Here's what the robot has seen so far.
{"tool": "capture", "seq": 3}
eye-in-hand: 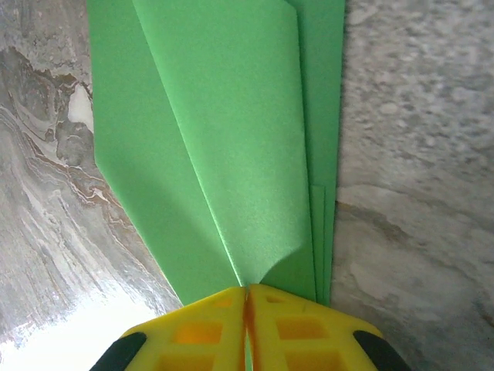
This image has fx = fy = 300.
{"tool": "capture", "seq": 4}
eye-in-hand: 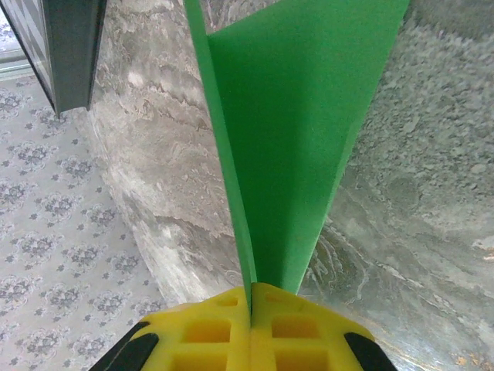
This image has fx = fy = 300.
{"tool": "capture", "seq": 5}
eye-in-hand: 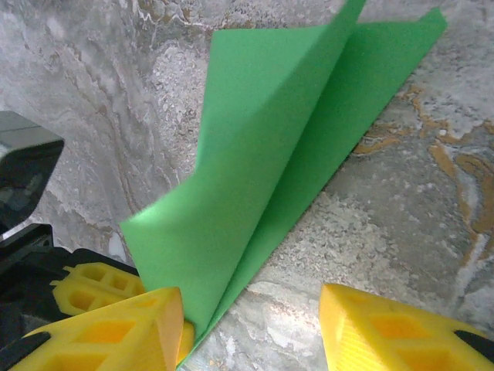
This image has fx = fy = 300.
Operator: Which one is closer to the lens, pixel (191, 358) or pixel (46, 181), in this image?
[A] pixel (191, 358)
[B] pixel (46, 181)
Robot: B
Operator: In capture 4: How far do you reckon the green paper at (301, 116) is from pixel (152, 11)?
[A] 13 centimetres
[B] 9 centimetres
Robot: A
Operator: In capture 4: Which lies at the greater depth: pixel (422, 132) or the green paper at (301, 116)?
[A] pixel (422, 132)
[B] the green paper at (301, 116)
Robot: B
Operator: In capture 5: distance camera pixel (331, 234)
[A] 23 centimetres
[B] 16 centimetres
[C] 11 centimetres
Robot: C
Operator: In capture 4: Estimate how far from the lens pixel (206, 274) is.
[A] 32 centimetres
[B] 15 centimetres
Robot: A
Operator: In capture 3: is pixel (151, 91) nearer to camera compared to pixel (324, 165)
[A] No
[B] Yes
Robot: A
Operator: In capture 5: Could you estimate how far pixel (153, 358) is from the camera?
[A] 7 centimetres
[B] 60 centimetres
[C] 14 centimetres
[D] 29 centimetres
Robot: A
